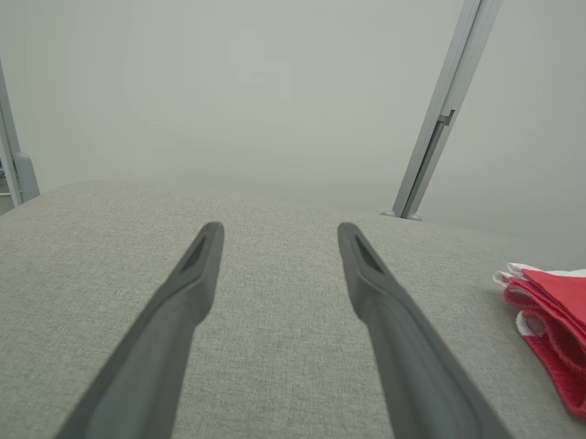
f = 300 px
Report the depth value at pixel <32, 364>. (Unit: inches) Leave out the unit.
7.5
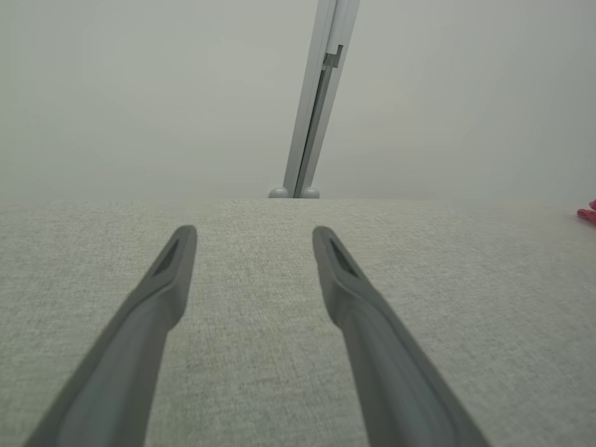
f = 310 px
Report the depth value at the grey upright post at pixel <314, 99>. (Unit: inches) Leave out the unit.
21.3
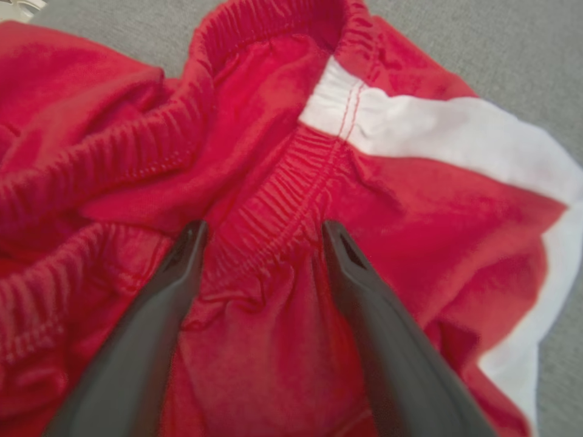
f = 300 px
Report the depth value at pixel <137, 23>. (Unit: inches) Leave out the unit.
4.8
